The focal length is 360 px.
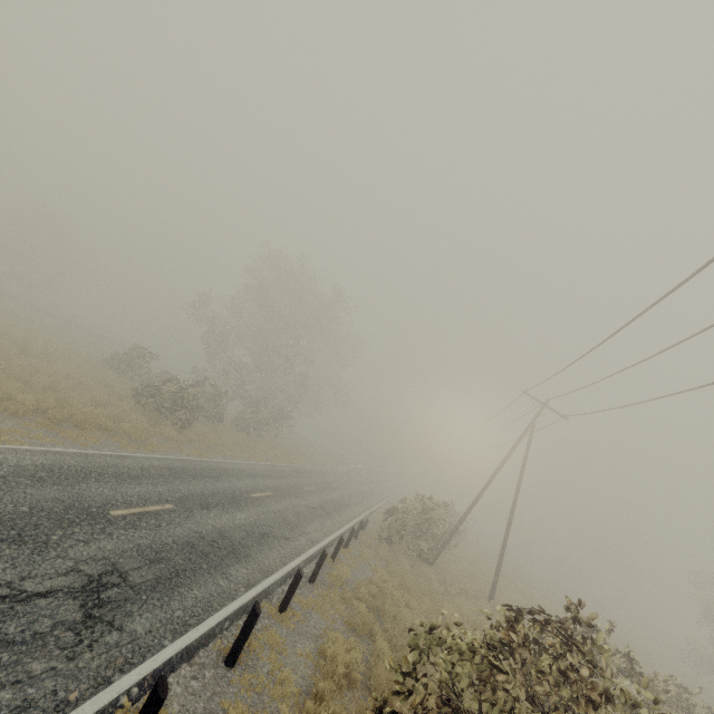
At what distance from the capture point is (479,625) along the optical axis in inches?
555

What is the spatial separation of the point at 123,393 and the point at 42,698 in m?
21.3

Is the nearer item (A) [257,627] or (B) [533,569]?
(A) [257,627]

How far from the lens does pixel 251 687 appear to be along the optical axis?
6.05 m

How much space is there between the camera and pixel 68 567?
244 inches

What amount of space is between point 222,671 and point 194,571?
7.92ft

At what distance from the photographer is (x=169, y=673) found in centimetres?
549

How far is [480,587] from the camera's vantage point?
65.8ft

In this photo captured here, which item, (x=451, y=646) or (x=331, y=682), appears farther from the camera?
(x=331, y=682)

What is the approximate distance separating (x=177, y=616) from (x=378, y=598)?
765 cm

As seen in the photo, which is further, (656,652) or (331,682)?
(656,652)

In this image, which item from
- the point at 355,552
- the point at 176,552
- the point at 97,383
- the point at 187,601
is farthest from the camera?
the point at 97,383

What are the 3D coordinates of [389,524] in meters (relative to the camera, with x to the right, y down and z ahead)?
(1.83, 9.35, 19.89)

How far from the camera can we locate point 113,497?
30.4 feet

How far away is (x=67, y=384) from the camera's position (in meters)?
17.8

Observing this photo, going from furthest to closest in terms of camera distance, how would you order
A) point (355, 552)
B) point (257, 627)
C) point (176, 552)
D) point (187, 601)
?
point (355, 552) → point (176, 552) → point (257, 627) → point (187, 601)

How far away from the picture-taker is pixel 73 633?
512cm

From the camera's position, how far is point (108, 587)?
6.27 metres
